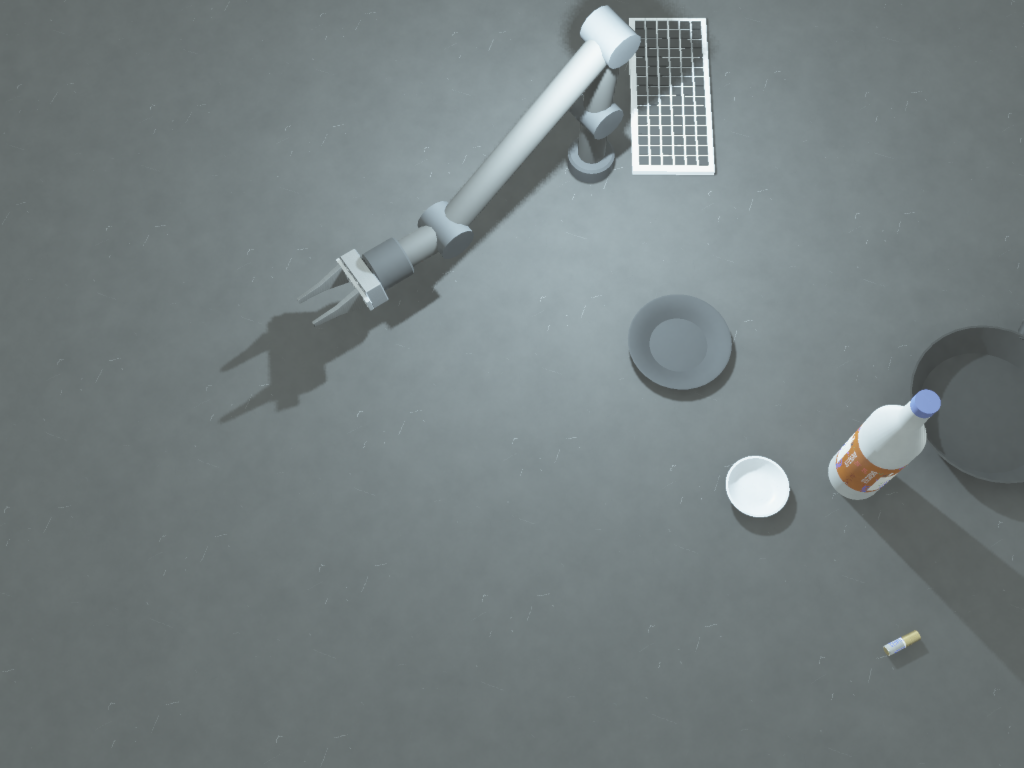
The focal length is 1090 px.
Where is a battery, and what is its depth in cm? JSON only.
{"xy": [902, 642], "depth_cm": 145.9}
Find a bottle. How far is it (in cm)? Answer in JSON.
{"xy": [882, 446], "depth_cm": 136.7}
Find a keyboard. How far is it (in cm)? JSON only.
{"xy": [671, 98], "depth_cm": 177.8}
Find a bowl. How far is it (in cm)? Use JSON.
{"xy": [757, 486], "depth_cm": 155.0}
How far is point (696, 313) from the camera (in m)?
1.642
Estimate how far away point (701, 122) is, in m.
1.757
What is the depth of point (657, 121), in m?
1.759
